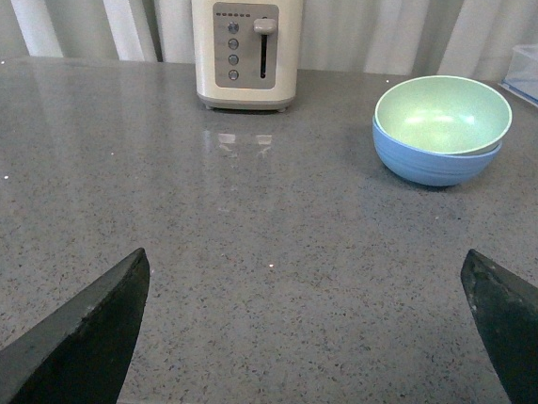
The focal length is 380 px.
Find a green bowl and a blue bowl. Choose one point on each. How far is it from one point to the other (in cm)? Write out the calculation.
Green bowl: pixel (437, 114), depth ≈ 45.4 cm
Blue bowl: pixel (424, 168), depth ≈ 36.9 cm
Offset in the image plane ≈ 8.6 cm
Depth offset = 45.4 − 36.9 = 8.5 cm
Distance = √(offset in the image plane² + depth offset²) = √(8.6² + 8.5²) = 12.1 cm
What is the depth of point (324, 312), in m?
0.263
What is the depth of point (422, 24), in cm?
71.6
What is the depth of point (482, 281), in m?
0.092
